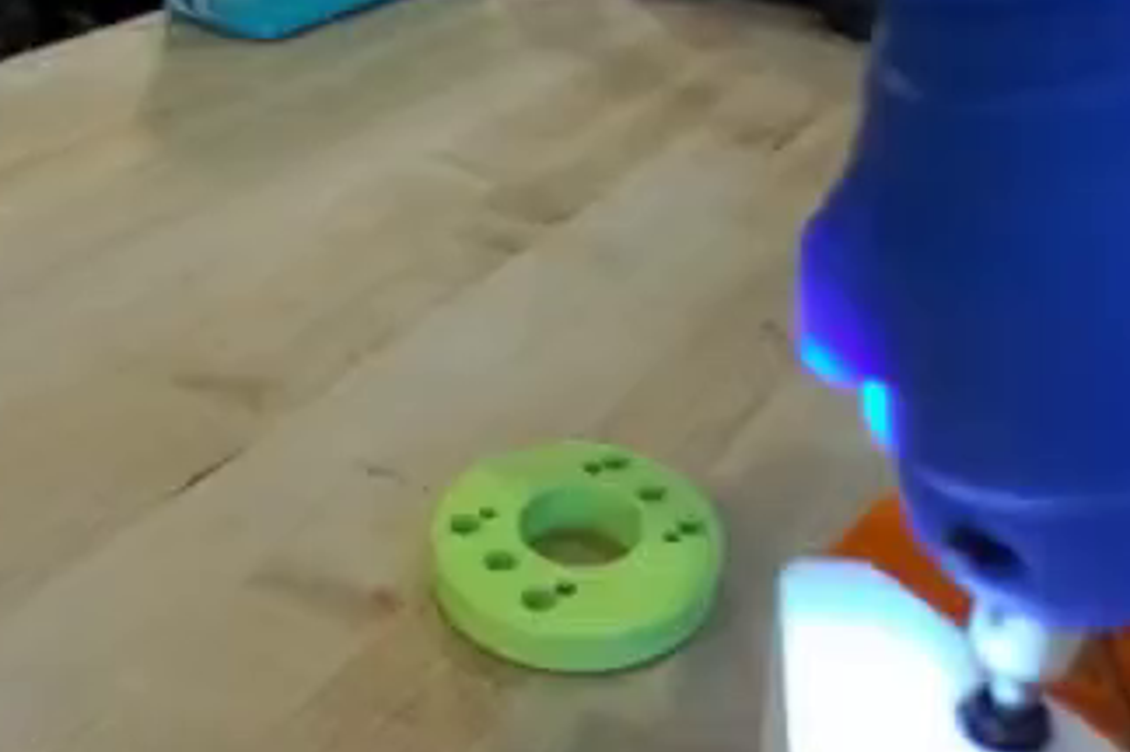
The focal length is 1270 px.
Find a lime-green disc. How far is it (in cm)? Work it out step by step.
Position in the image: (571, 533)
Edge pixels: (435, 556), (722, 556)
Size in the image = 722 - 435 = 287 px
Physical size ≈ 8.8 cm
Depth = focal length * physical size / size in the image = 1270 * 8.8 / 287 = 38.9 cm
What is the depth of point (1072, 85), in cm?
10.4
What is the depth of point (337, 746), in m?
0.347
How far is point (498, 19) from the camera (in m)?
0.809
